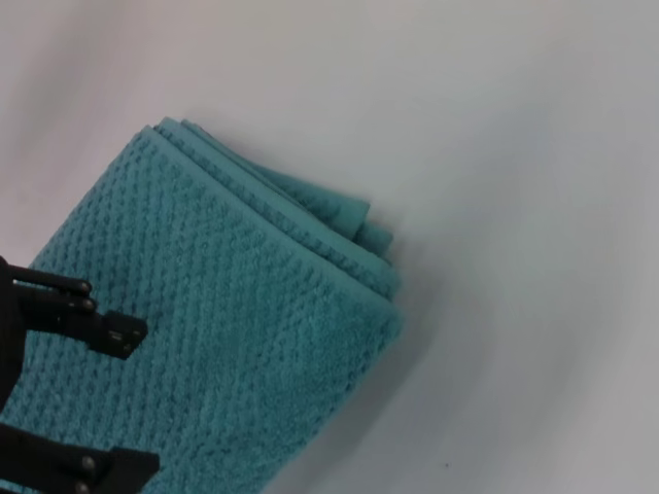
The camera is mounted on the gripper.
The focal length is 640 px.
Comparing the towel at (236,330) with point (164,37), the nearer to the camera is the towel at (236,330).
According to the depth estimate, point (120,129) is 33.5 cm from the camera.
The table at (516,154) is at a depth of 29.8 cm.
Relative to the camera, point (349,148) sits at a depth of 31.2 cm.
